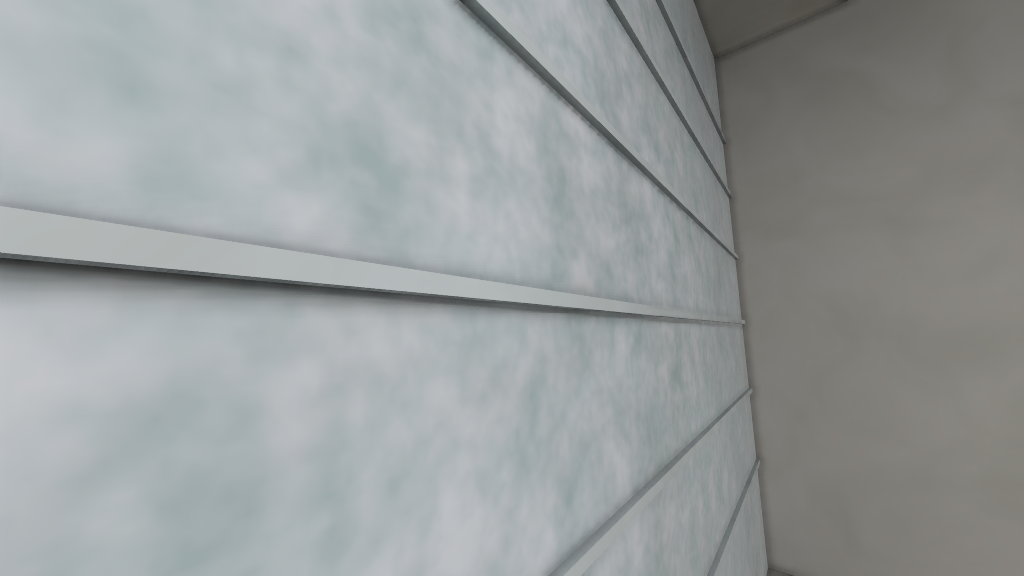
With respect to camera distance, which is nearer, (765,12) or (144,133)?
(144,133)

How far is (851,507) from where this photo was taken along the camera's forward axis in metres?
1.628

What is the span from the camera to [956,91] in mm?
1541

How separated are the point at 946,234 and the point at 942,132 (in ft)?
1.447

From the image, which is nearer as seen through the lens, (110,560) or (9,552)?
(9,552)

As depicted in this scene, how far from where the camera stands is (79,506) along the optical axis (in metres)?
0.174

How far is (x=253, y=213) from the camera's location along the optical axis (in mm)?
242

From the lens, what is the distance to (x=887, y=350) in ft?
5.253

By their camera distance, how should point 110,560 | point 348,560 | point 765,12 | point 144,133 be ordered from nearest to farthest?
point 110,560 < point 144,133 < point 348,560 < point 765,12

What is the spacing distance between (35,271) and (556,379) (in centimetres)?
45.8

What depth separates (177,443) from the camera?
0.203 meters

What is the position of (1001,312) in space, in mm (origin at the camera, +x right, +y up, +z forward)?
(1898, -95, 1416)

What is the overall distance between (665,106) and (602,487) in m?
1.093

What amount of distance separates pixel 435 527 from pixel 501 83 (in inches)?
19.88

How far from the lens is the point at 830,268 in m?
1.745

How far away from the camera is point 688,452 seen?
90.2cm

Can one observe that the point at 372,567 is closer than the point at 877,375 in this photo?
Yes

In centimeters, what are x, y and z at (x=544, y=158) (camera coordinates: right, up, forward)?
(4.8, 19.1, 53.9)

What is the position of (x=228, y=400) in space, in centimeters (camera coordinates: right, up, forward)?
(-17.2, -6.8, 22.2)

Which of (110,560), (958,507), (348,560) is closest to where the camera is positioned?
(110,560)

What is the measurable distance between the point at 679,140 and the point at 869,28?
1434mm

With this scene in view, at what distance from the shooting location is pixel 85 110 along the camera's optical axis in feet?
0.618

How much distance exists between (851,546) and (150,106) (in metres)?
2.542
